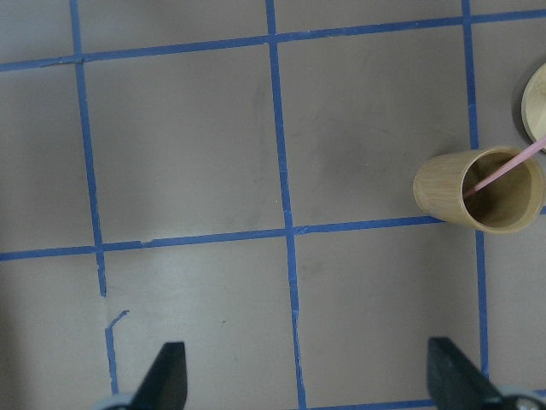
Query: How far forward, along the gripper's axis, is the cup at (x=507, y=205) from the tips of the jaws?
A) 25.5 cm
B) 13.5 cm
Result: A
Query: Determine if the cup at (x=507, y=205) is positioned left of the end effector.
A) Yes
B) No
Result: B
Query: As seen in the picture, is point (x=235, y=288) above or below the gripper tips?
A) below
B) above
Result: B
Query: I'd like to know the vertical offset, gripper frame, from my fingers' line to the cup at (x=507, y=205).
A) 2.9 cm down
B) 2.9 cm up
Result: B
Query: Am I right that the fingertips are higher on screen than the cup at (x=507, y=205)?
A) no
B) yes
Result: A
